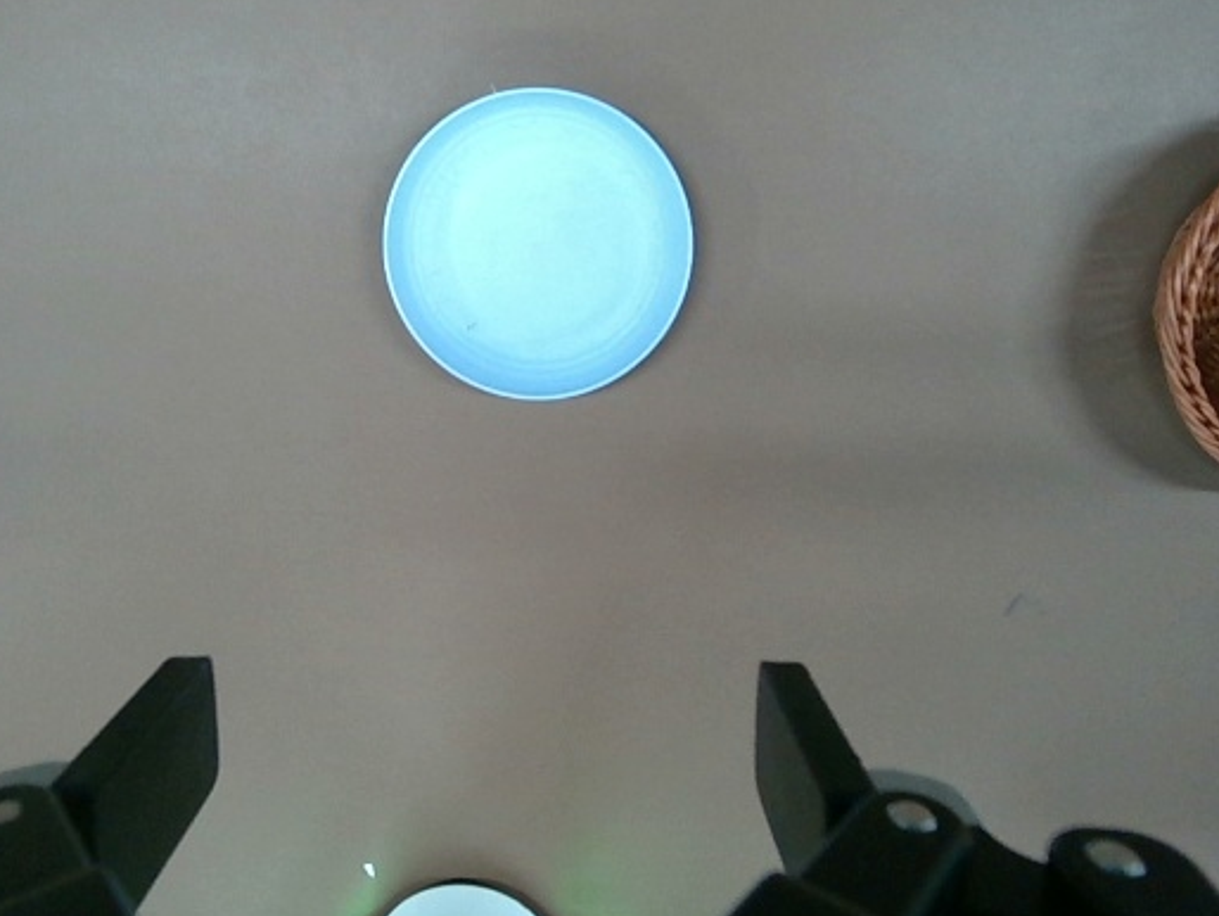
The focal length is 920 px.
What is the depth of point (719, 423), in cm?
63.2
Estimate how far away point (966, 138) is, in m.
0.591
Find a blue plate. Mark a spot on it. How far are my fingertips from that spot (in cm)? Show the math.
Where the fingertips would meet: at (485, 716), depth ≈ 16.4 cm
Blue plate: at (539, 233), depth ≈ 60.6 cm
Ahead = object depth - fingertip depth = 60.6 - 16.4 = 44.2 cm
Right of the fingertips ≈ 0.8 cm
Down from the fingertips ≈ -15.1 cm
Straight-line distance = √(ahead² + right² + down²) = √(44.2² + 0.8² + (-15.1)²) = 46.7 cm
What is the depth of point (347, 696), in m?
0.682
